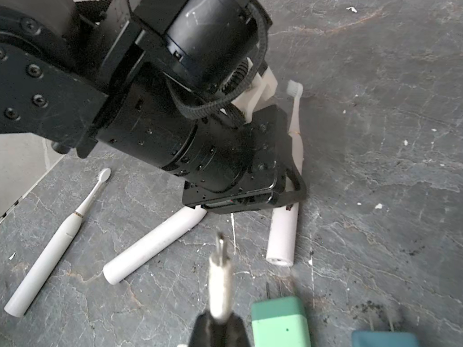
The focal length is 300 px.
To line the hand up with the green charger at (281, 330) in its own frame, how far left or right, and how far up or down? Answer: Right: 0.044 m; down: 0.126 m
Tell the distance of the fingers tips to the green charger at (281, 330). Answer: Around 0.160 m
